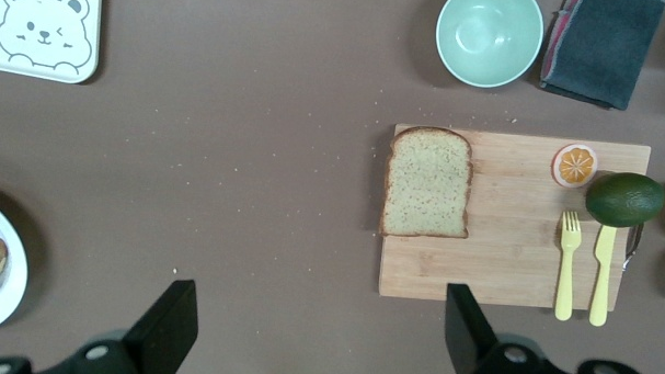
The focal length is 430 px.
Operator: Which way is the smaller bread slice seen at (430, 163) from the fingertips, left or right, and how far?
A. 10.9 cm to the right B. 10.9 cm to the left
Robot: A
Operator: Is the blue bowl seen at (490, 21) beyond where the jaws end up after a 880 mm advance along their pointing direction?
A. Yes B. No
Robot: B
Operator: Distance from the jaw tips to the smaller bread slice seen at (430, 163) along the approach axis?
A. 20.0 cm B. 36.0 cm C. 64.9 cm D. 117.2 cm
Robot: B
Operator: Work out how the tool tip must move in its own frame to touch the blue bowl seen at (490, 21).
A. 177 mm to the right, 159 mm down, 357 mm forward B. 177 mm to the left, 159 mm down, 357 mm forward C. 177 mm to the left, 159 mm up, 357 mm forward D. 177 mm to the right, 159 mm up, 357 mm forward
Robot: D
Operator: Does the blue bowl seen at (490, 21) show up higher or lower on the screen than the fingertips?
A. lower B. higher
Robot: B
